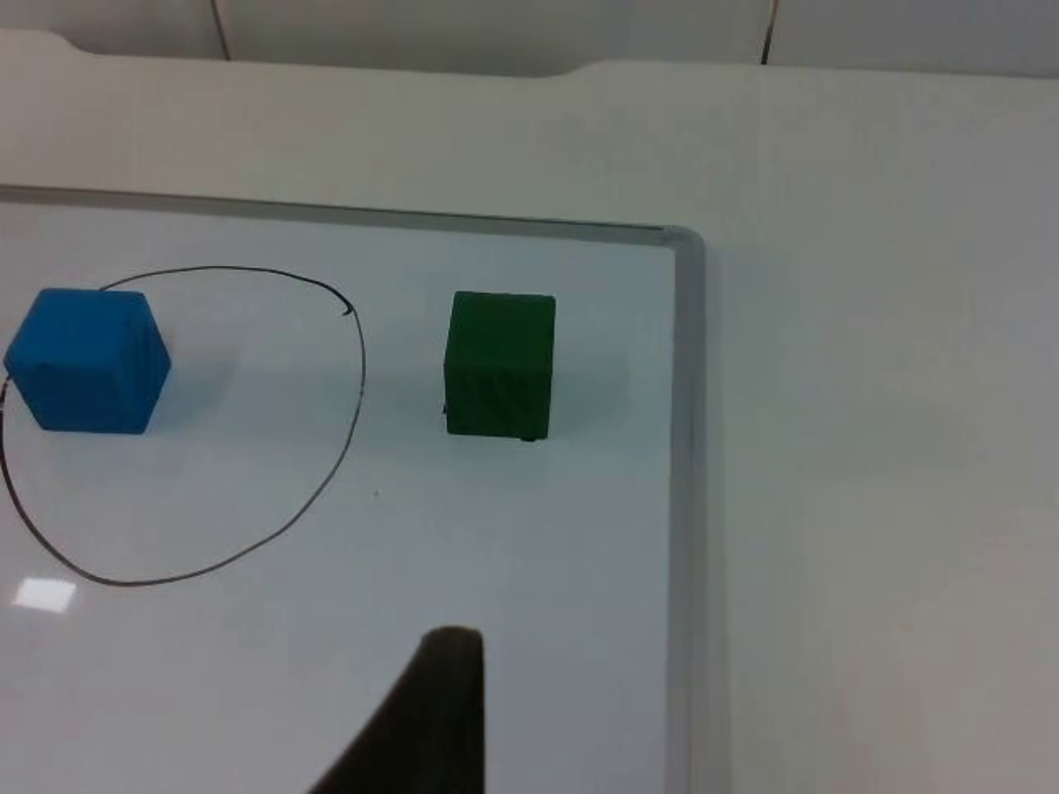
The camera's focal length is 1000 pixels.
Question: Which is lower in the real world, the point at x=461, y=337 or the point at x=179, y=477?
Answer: The point at x=179, y=477.

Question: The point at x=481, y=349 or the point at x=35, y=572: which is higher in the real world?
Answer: The point at x=481, y=349.

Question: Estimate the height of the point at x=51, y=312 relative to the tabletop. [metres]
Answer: 0.05 m.

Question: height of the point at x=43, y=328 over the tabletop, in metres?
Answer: 0.05 m.

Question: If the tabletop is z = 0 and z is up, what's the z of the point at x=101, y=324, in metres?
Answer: 0.05 m.

